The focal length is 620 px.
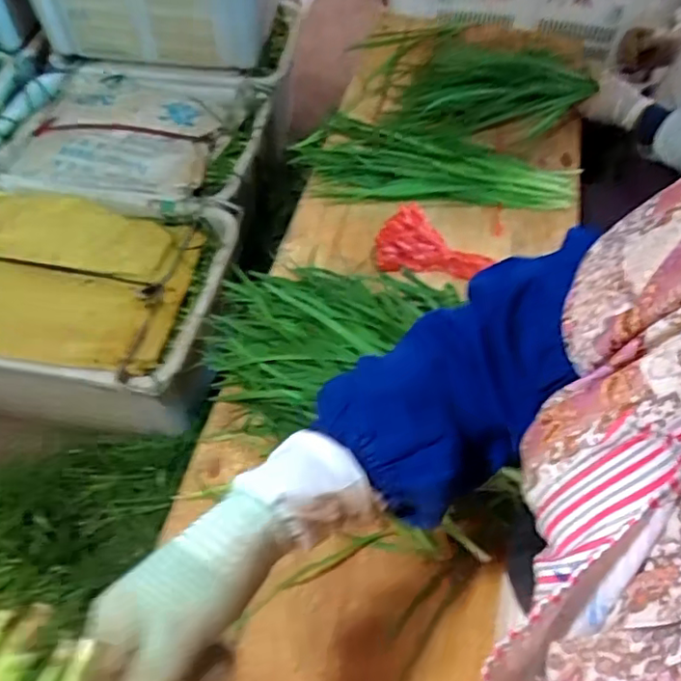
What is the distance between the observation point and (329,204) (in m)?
1.085

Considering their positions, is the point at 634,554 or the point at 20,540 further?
the point at 20,540

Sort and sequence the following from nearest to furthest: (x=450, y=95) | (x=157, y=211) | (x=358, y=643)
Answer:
(x=358, y=643)
(x=450, y=95)
(x=157, y=211)

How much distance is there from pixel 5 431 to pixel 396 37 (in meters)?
1.345

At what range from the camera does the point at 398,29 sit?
1.444 metres

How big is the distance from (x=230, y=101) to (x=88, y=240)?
26.90 inches

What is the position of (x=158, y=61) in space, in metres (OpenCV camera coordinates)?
(-0.586, -0.901, 2.001)

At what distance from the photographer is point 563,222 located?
102.9 cm

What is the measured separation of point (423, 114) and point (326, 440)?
985mm

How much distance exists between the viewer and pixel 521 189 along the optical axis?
1067 mm

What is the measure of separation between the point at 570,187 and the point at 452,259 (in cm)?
28.6

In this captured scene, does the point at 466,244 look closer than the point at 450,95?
Yes

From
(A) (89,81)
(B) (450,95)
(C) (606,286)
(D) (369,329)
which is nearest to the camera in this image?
(C) (606,286)

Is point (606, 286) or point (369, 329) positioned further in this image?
point (369, 329)

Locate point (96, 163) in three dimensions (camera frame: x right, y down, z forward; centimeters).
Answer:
(-62.7, -45.6, 159.8)

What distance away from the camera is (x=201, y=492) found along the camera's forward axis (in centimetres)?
76.0

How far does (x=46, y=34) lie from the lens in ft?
6.429

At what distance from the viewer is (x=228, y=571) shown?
0.319 meters

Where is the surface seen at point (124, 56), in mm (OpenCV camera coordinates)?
(-690, -909, 1985)

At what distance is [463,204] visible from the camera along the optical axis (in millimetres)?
1061

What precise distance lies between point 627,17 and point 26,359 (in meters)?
1.503

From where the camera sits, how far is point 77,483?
137.2cm

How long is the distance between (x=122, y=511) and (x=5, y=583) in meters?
0.284
